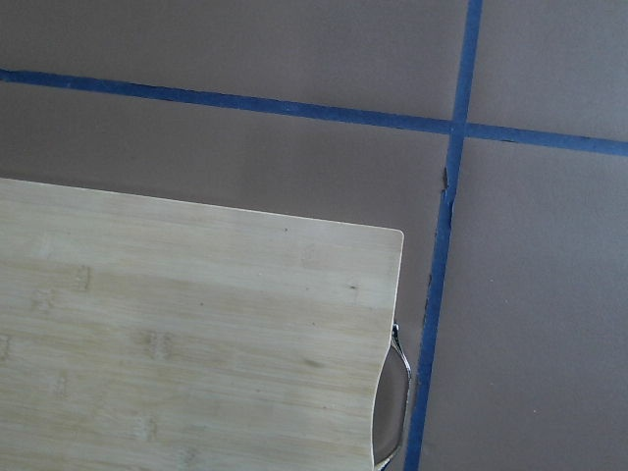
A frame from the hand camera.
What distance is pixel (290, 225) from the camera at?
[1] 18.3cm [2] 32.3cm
[2] 32.3cm
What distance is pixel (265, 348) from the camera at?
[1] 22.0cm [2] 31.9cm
[2] 31.9cm
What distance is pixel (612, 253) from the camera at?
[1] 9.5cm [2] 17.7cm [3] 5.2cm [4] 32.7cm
[4] 32.7cm
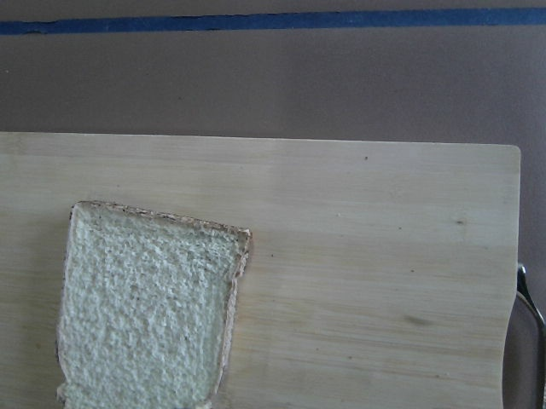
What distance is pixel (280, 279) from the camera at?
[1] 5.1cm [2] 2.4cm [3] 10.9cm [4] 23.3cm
[4] 23.3cm
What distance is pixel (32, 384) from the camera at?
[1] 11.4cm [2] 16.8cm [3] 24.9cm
[3] 24.9cm
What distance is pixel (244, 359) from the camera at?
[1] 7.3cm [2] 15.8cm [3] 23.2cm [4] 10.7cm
[3] 23.2cm
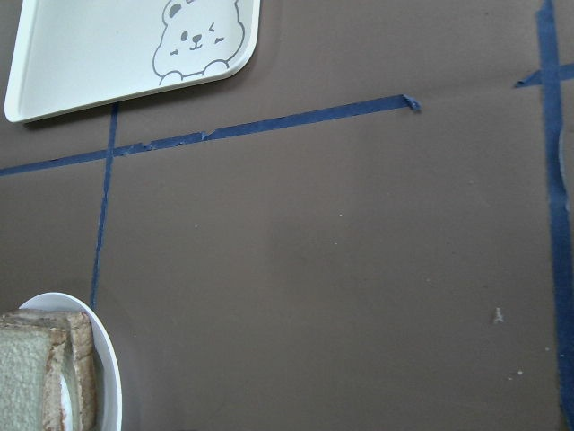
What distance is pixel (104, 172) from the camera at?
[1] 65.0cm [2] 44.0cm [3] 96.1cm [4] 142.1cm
[2] 44.0cm
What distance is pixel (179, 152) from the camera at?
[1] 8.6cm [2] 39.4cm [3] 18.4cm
[2] 39.4cm
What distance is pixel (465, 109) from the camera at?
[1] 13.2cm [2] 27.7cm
[2] 27.7cm
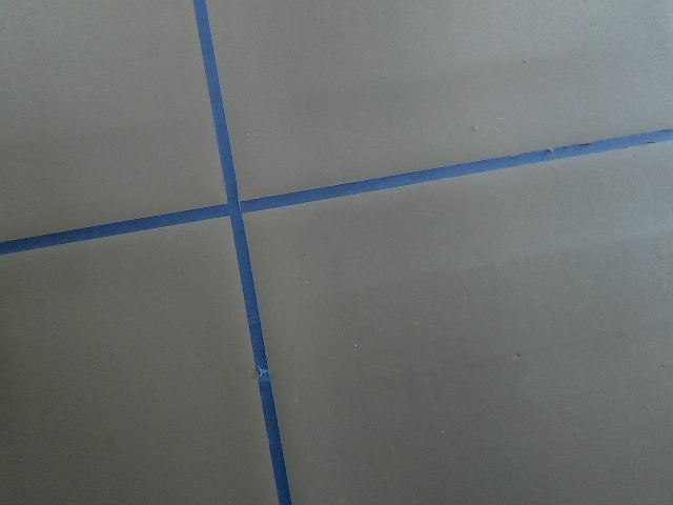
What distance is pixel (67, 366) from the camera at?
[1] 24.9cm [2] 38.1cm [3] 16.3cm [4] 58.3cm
[2] 38.1cm
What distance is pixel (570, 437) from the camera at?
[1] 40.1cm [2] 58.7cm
[1] 40.1cm
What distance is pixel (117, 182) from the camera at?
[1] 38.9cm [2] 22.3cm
[1] 38.9cm
